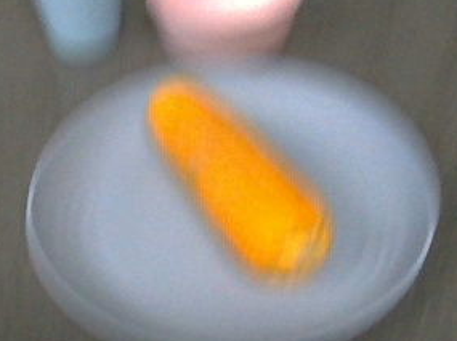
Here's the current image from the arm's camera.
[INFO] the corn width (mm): 49
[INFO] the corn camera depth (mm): 310
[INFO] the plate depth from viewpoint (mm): 361
